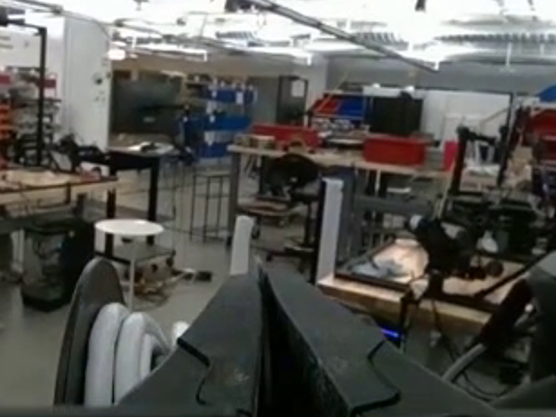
**i need the depth for the spot at 402,44
Report lengths in feet.**
17.9

**What's the z-distance of the spot at 515,77 from the camera (feet)?**
17.5

**Which is closer to the camera if you compare the spot at 421,303 and the spot at 239,22?**
spot at 421,303

**Compare the spot at 422,260 with the spot at 513,205: which one is closer to the camera?**
spot at 422,260

**Work out how far the spot at 422,260 is from the spot at 239,22. Report lengths in feet.**
11.5

**does the spot at 366,332 sit further than 0.1ft away from the lens
True or false?**
true

